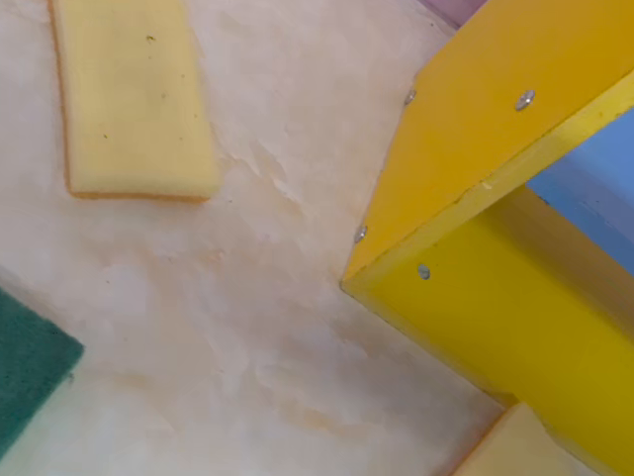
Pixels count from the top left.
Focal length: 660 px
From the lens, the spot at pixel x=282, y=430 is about 0.327 meters away.
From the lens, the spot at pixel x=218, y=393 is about 0.318 meters away.
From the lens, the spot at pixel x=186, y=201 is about 0.351 meters away.
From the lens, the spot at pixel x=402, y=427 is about 0.364 meters away.
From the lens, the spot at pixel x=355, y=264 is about 0.377 meters away.
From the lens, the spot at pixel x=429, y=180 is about 0.351 meters away.
